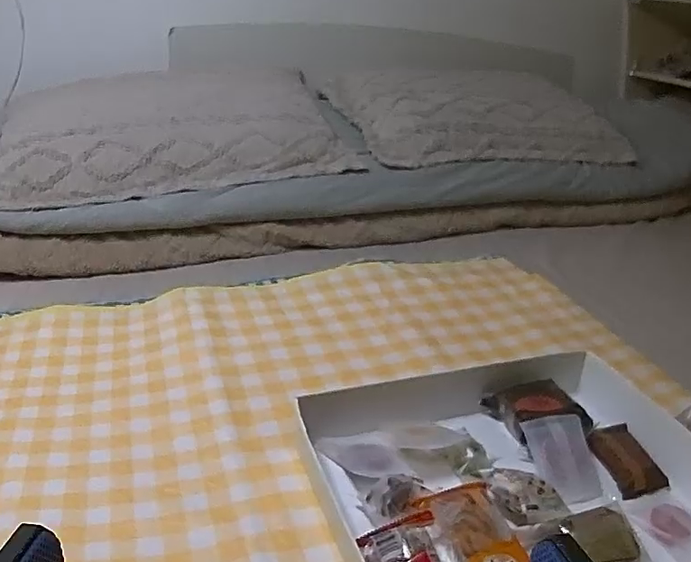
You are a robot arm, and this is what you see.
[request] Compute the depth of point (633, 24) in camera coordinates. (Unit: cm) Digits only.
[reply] 155.8
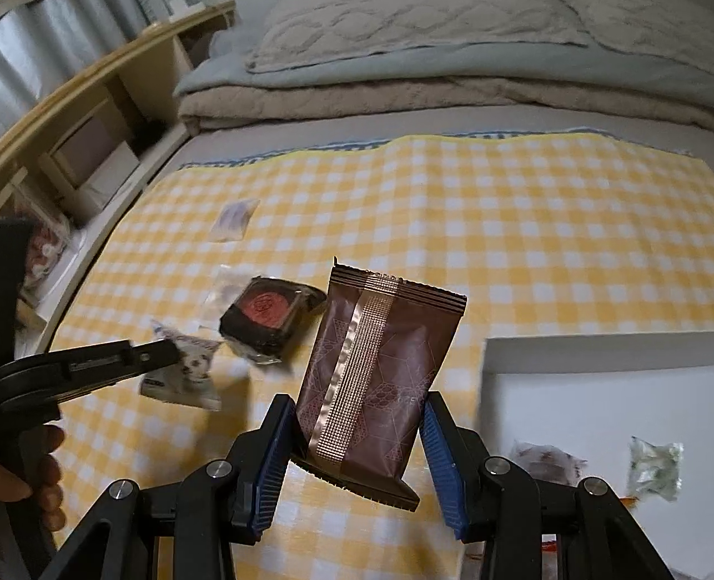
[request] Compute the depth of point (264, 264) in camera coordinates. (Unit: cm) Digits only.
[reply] 36.7
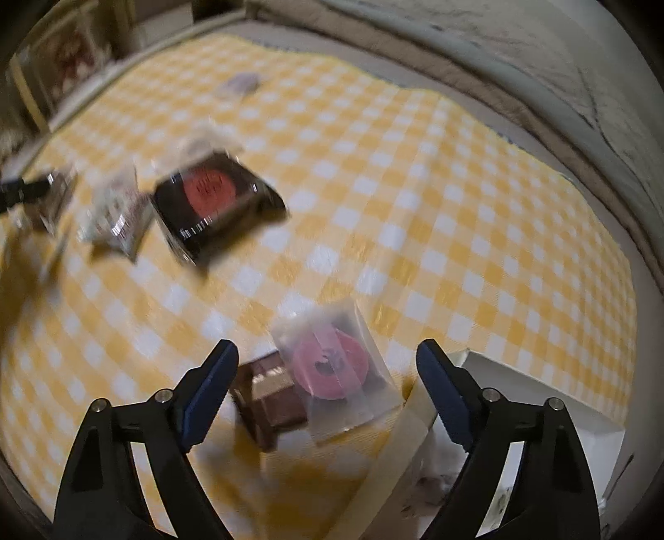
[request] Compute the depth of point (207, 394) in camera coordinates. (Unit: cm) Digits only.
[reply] 7.5
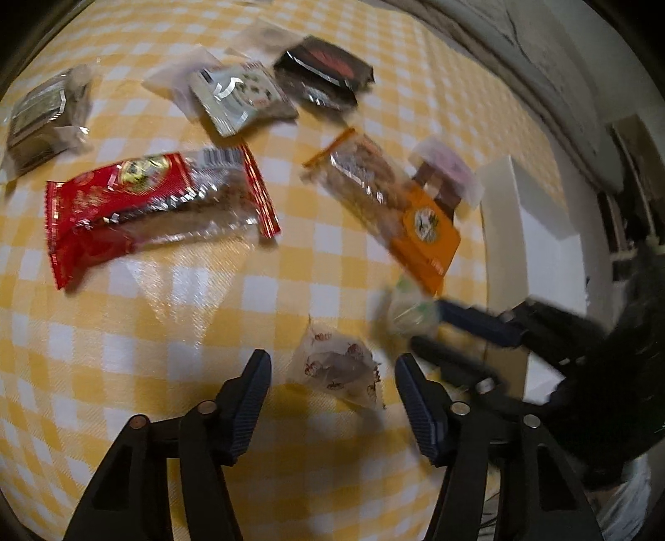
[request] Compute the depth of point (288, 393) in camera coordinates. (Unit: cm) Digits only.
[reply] 14.1
